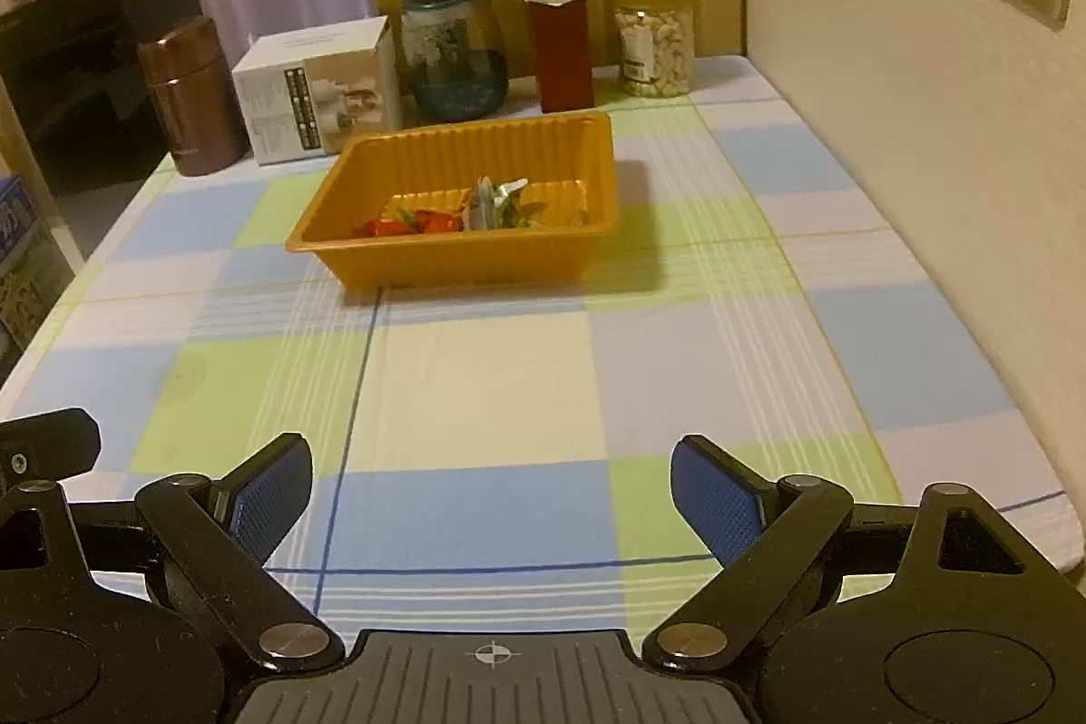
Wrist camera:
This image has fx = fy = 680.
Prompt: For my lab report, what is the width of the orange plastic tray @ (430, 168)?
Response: 26.9 centimeters, roughly.

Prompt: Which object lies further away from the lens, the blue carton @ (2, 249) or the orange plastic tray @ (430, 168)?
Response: The blue carton is further.

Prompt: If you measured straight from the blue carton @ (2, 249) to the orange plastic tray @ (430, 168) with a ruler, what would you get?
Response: That's roughly 79.2 centimeters.

